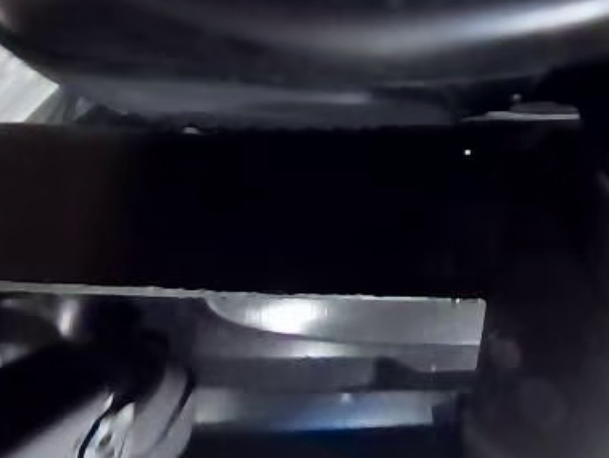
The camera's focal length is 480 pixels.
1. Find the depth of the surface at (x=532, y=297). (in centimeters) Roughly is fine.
6 cm
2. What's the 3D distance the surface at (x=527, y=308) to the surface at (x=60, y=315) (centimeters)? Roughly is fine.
11 cm
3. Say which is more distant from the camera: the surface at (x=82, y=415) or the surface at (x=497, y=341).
the surface at (x=82, y=415)
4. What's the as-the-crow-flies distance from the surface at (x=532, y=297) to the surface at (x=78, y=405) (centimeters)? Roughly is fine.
9 cm
